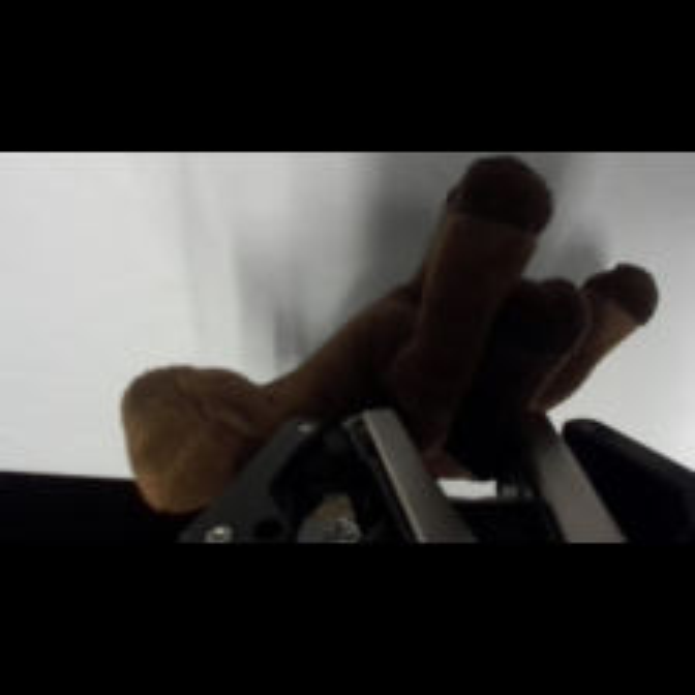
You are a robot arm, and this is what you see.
Operator: between pixel (237,305) and pixel (271,169) which is further from camera
Options: pixel (271,169) | pixel (237,305)
Robot: pixel (237,305)
Operator: how about pixel (628,178), is it farther than 40 centimeters from the camera
Options: No | Yes
Robot: No
Operator: What depth does the camera see pixel (20,414) at?
Options: 28.1 centimeters | 18.8 centimeters
Robot: 28.1 centimeters
